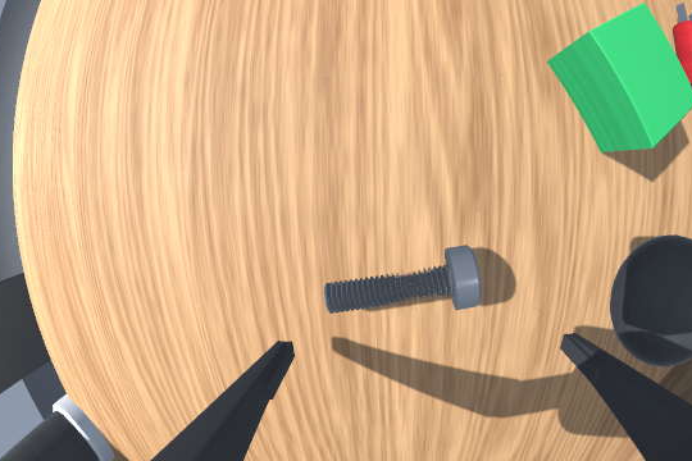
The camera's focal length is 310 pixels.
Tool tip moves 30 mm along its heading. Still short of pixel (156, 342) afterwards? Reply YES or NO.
NO

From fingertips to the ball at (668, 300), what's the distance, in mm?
Approximately 90 mm.

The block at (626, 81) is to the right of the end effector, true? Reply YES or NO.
YES

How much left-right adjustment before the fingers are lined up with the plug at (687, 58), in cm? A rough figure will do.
My estimate is 14 cm right.

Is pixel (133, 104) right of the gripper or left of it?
The answer is left.

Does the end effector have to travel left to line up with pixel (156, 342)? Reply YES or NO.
YES

